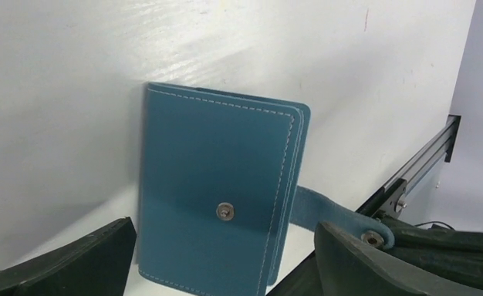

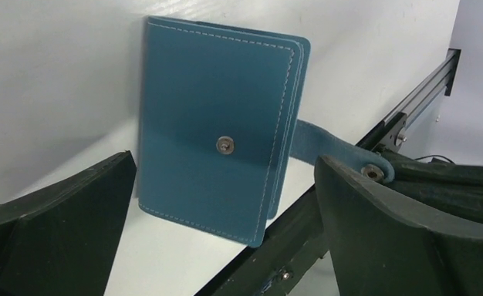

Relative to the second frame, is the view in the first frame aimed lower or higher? Higher
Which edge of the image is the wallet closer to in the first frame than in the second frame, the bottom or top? Bottom
